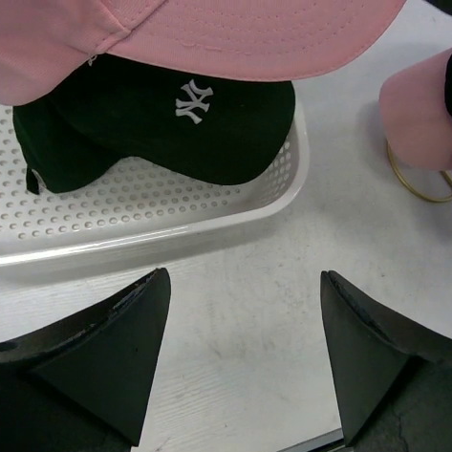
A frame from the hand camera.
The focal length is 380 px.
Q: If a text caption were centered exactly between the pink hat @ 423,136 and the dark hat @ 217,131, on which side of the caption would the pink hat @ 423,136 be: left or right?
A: right
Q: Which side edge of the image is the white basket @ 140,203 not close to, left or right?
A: right
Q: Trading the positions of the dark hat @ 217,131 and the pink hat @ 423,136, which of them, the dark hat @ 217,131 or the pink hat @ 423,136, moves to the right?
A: the dark hat
